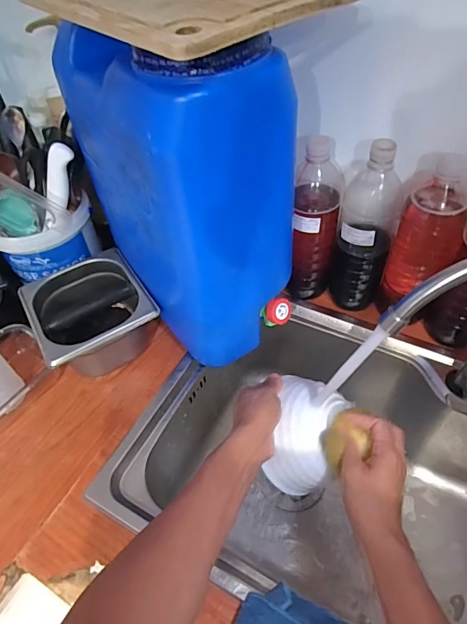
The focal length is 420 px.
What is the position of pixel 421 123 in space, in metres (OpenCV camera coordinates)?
(0.226, -0.227, 0.503)

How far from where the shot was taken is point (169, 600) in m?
0.315

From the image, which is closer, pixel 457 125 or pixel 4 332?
pixel 457 125

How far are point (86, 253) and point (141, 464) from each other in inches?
13.32

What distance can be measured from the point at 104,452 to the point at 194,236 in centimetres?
31.6

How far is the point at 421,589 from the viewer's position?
0.371 meters

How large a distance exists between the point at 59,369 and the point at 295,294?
39.7cm

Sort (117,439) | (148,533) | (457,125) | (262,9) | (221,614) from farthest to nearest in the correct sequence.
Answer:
(117,439) > (457,125) > (221,614) > (148,533) > (262,9)

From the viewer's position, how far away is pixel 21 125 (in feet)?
1.786

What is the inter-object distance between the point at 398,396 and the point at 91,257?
1.798 feet

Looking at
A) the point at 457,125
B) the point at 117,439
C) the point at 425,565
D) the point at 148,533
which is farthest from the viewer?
the point at 425,565

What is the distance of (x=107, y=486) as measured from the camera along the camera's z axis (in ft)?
1.729

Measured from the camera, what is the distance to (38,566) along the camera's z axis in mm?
478

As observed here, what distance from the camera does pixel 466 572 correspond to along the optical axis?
59.8 centimetres

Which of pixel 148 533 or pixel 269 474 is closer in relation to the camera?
pixel 148 533

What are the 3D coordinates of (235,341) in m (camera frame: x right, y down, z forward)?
(0.002, 0.041, 0.583)

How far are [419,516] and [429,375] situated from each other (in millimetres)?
238

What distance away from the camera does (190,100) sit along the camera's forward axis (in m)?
0.354

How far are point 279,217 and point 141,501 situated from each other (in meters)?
0.390

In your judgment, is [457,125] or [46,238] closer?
[457,125]

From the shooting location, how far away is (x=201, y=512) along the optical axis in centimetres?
37.3

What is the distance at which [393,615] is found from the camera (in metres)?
0.365

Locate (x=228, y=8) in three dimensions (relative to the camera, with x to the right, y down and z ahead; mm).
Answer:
(-4, -234, 323)
